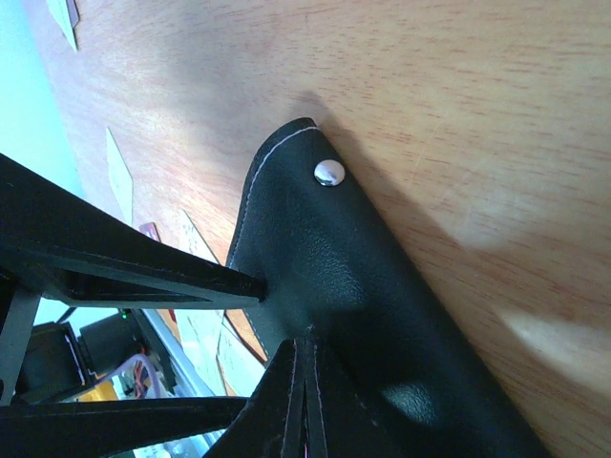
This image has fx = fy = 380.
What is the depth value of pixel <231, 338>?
I'd say 20.1cm.
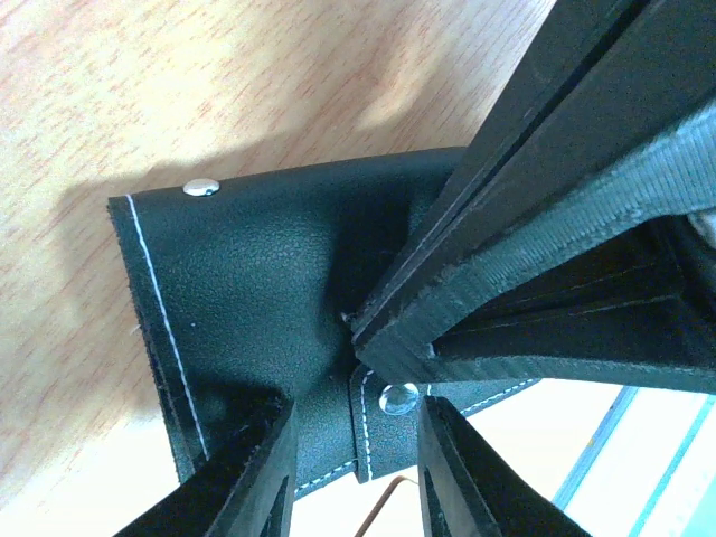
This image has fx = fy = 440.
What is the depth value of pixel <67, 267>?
I'd say 8.1cm.
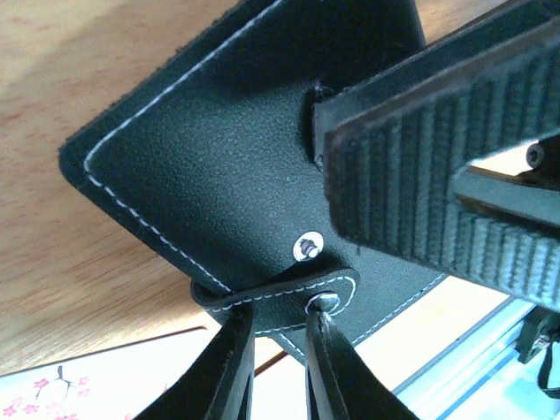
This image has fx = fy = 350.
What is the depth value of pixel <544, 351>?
I'd say 31.3cm.
